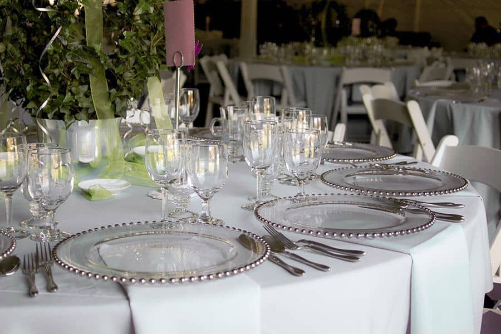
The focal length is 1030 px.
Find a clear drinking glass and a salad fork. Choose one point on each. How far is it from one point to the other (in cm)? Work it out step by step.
Clear drinking glass: pixel (164, 161), depth ≈ 180.2 cm
Salad fork: pixel (315, 247), depth ≈ 164.8 cm
Difference in the image plane ≈ 29.0 cm
Depth difference = 180.2 − 164.8 = 15.4 cm
Distance = √(difference in the image plane² + depth difference²) = √(29.0² + 15.4²) = 32.8 cm
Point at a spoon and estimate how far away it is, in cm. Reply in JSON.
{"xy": [291, 255], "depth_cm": 161.7}
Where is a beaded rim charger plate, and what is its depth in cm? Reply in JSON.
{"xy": [159, 253], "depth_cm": 160.5}
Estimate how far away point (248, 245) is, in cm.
162.1
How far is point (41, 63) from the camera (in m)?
1.969
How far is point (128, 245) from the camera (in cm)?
163.6
